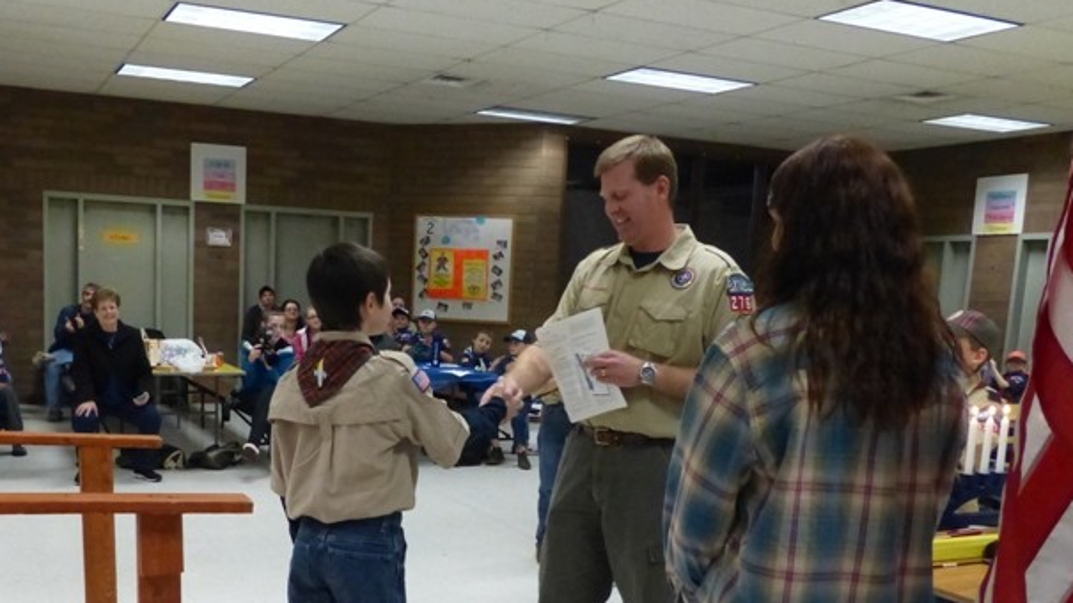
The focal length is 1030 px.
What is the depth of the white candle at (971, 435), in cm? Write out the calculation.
Opposite edges: (980, 406), (970, 474)
Real span ≈ 18.8 cm
Span in the image = √((980 − 970)² + (474 − 406)²) = 69 px
Depth = focal length × real span ÷ span in the image = 1030 × 18.8 ÷ 69 = 280.6 cm
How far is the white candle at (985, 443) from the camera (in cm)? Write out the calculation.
Opposite edges: (985, 407), (985, 473)
Real span ≈ 17.5 cm
Span in the image = 473 − 407 = 66 px
Depth = focal length × real span ÷ span in the image = 1030 × 17.5 ÷ 66 = 273.1 cm
